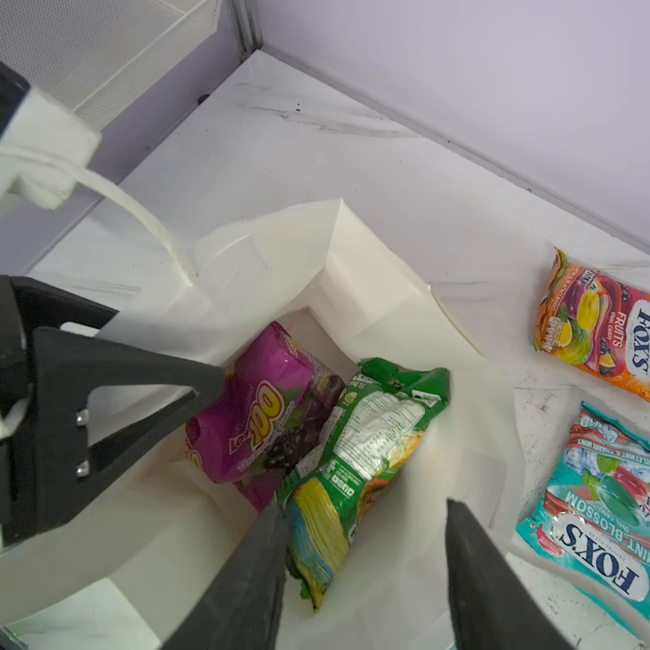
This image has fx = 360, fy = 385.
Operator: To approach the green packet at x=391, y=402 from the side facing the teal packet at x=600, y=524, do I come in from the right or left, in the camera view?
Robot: right
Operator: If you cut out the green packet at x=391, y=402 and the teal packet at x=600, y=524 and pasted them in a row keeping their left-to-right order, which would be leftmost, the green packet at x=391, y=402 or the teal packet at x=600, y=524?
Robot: the green packet
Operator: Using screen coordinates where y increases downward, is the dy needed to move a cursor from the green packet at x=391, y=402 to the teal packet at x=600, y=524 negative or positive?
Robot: positive
